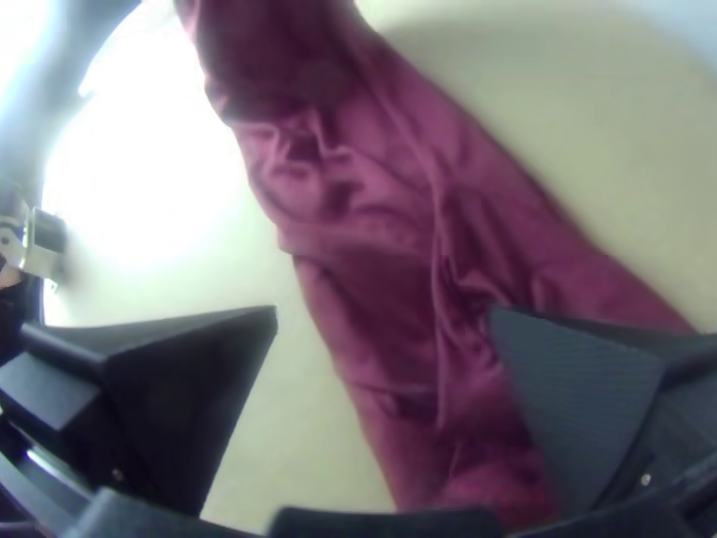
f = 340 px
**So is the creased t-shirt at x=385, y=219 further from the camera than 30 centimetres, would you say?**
no

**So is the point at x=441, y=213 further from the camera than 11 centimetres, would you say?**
yes

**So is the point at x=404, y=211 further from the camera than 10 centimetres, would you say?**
yes

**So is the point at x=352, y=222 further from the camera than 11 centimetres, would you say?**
yes

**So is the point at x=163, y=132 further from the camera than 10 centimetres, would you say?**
yes

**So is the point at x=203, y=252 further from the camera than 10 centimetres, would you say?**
yes

